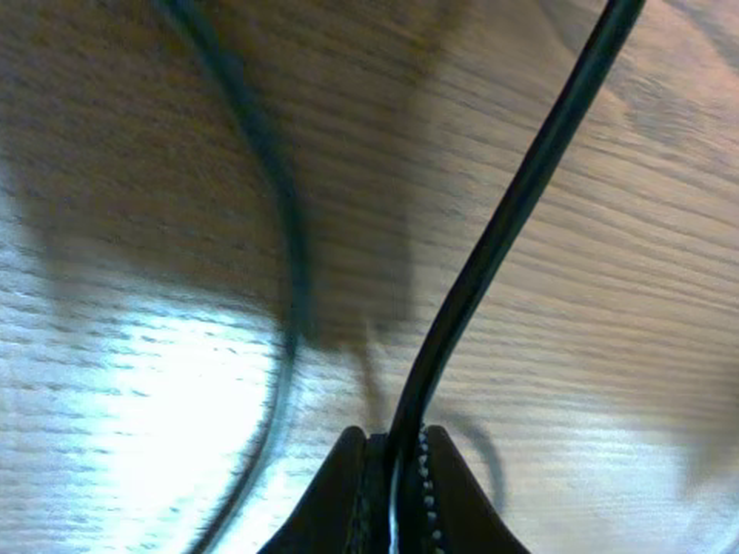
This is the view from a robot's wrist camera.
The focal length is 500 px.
### The surface at (x=604, y=302) farther than the surface at (x=214, y=36) by in centimeters?
5 centimetres

### Which is farther from the spot the photo was taken from, the surface at (x=676, y=376) or the surface at (x=408, y=285)?
the surface at (x=676, y=376)

### If you stretched a string from the surface at (x=676, y=376) straight to the surface at (x=214, y=36), how long would it be in centimeters?
16 centimetres

### Estimate the camera's range to the surface at (x=6, y=56). In centimeters, please.
7 centimetres

### Estimate the distance that separates the surface at (x=234, y=283) and the surface at (x=228, y=190). In centimeters, please.
2 centimetres

### Does the surface at (x=228, y=190) lie beyond 14 centimetres of the camera? (Y/N)
N

